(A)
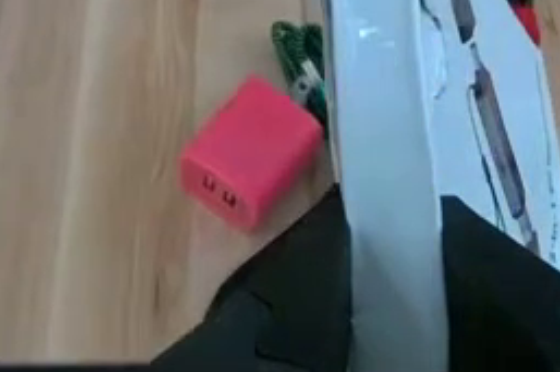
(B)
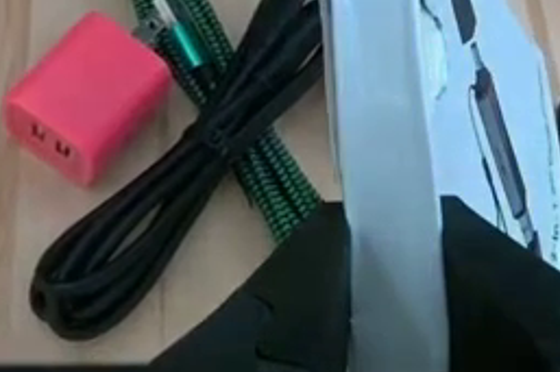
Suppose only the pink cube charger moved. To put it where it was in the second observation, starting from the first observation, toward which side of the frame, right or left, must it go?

Left.

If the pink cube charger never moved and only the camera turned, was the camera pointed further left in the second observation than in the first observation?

No.

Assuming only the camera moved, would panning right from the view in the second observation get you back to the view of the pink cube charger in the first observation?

No.

